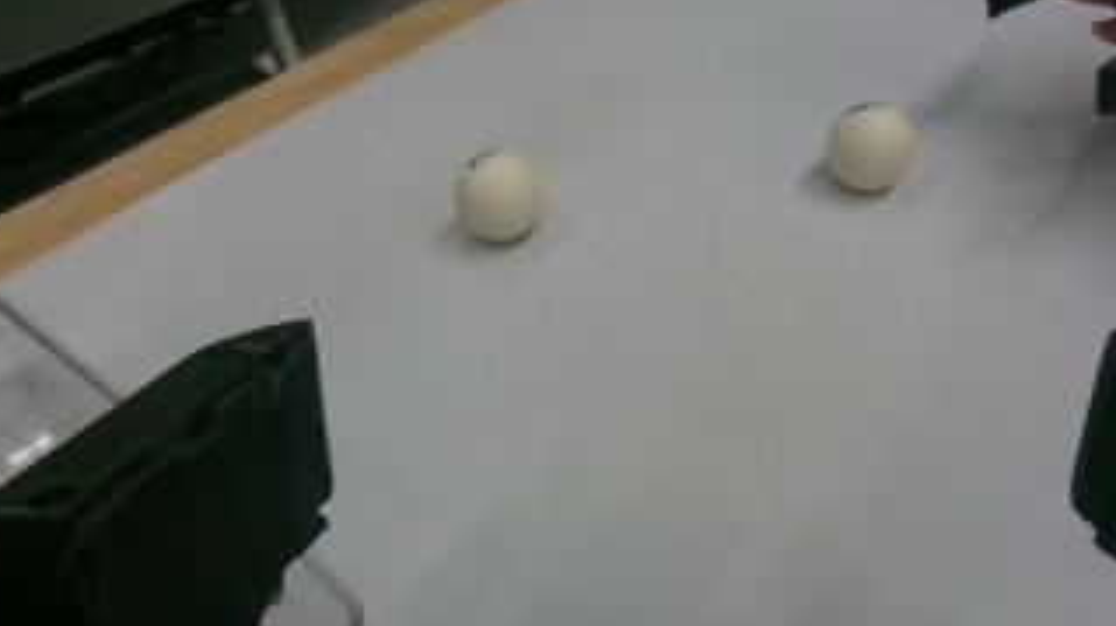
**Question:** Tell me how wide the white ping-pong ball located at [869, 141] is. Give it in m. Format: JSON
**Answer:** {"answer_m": 0.039}

